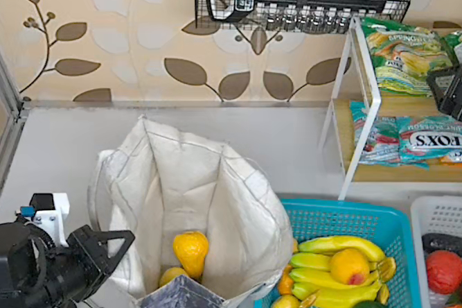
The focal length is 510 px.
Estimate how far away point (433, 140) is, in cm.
88.2
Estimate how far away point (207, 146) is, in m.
0.807
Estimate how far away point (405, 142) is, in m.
0.892
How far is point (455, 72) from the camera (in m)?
0.637
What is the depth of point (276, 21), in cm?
89.8
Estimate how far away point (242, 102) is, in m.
1.265
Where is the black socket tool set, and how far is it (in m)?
(303, 0), 0.848 m
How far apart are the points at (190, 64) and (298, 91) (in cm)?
27.4
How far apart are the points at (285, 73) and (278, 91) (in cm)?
5.6
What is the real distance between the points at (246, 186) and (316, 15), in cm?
33.1
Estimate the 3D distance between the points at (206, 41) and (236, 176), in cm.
43.5
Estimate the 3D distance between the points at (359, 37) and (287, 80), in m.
0.384
